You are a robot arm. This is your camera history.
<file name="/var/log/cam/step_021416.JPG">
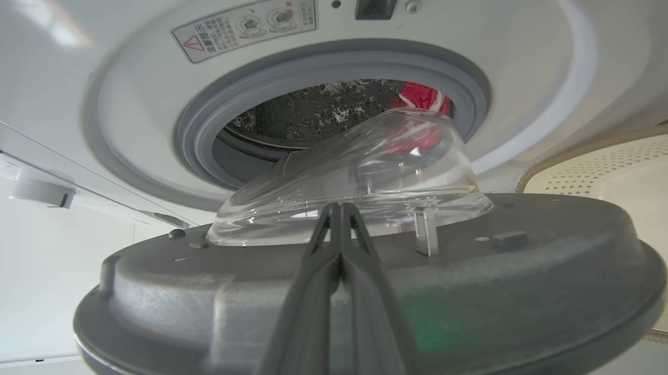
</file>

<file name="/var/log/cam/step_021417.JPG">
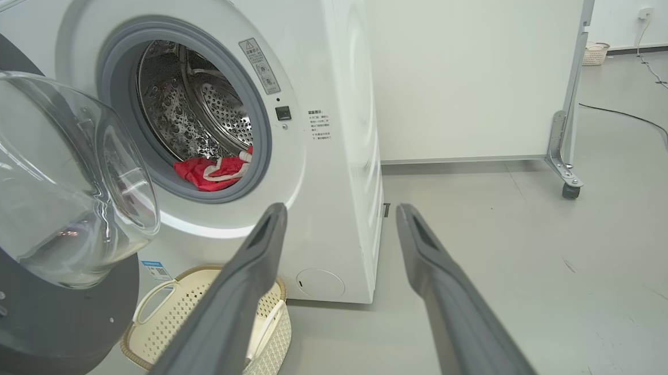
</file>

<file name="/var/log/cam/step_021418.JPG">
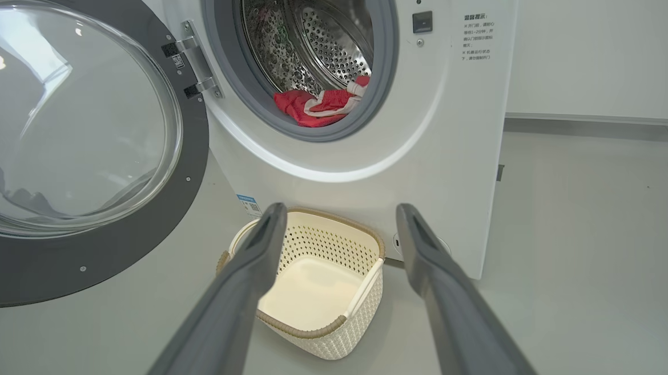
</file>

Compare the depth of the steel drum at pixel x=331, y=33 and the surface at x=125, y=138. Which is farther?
steel drum at pixel x=331, y=33
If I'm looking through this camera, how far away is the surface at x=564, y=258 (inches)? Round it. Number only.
19
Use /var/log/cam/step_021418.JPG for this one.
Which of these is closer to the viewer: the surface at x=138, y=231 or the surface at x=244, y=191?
surface at x=138, y=231
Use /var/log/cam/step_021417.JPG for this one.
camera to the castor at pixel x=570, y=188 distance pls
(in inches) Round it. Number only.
30
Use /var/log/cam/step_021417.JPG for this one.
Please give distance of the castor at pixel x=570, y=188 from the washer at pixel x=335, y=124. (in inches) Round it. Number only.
29
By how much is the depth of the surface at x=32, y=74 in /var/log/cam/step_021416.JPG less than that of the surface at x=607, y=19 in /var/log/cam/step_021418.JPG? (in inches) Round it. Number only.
18
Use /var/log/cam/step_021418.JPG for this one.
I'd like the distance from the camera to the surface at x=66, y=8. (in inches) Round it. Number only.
14
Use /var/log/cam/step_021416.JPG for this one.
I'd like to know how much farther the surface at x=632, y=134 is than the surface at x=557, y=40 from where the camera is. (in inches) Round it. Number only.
4
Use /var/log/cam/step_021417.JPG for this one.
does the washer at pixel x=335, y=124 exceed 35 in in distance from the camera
no
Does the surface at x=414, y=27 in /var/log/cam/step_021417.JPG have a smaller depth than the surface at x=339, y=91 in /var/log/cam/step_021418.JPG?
no
